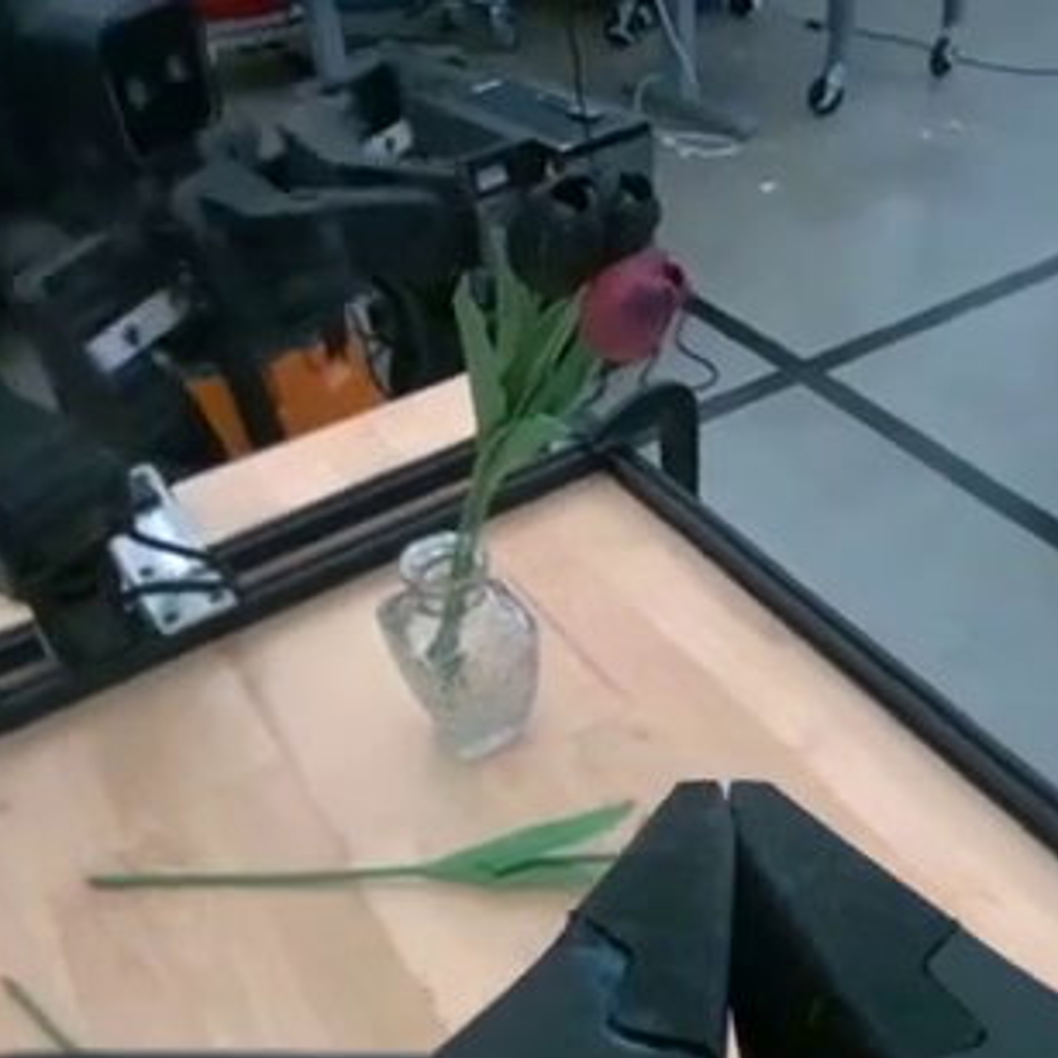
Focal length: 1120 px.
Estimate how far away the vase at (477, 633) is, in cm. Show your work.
Actual span ≈ 7.2 cm
Endpoints: (406, 675), (525, 606)
Span in pixels = √((525 - 406)² + (675 - 606)²) = 138 px
Depth = focal length · actual span / span in pixels = 1120 · 7.2 / 138 = 58.4 cm
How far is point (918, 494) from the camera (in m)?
2.19
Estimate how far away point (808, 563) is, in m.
2.06
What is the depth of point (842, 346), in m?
2.62
